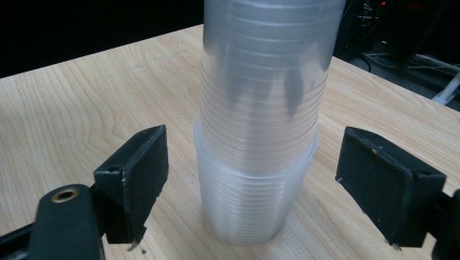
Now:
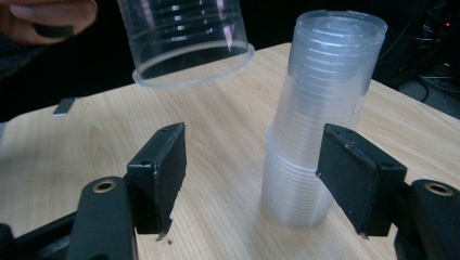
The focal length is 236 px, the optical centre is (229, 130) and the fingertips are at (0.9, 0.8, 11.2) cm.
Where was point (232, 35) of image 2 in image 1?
out of view
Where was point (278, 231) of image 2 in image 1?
[225, 251]
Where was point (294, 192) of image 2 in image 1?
[240, 206]
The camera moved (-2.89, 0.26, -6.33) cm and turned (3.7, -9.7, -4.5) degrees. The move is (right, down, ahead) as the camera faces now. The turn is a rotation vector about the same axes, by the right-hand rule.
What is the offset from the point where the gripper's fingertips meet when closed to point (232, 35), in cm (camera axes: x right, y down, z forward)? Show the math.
In image 1: out of view, so can't triangulate
Depth: about 12.1 cm
Right of the camera = (x - centre x) * depth / focal length = (232 - 229) * 12.1 / 236 = 0.2 cm
Down from the camera = (y - centre y) * depth / focal length = (35 - 130) * 12.1 / 236 = -4.9 cm
Offset = (right, down, depth) - fingertips = (0.2, -4.9, 12.1) - (0.9, 0.8, 11.2) = (-0.7, -5.7, 0.9) cm
Would the fingertips close on that exact spot? no
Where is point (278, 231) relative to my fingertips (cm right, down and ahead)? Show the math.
In image 1: (225, 251)
Lens distortion: small
Corrected for the turn = (225, 251) rotated by (-3.7, 9.7, 4.5) degrees = (255, 273)
Parallax in y = 273 - 231 = 42 px
Pixels from centre = 273 - 130 = 143 px
Depth = (focal length * move down - pixels from centre * move ahead) / parallax = (236 * 0.26 - 143 * (-6.33)) / 42 = (61.36 - (-905.19)) / 42 = 966.55 / 42 = 23.0 cm
Right of the camera = (x - centre x) * depth / focal length = (278 - 229) * 23.0 / 236 = 4.8 cm
Down from the camera = (y - centre y) * depth / focal length = (231 - 130) * 23.0 / 236 = 9.8 cm
Offset = (right, down, depth) - fingertips = (4.8, 9.8, 23.0) - (0.9, 0.8, 11.2) = (3.9, 9.0, 11.8) cm
Would the fingertips close on that exact spot? no
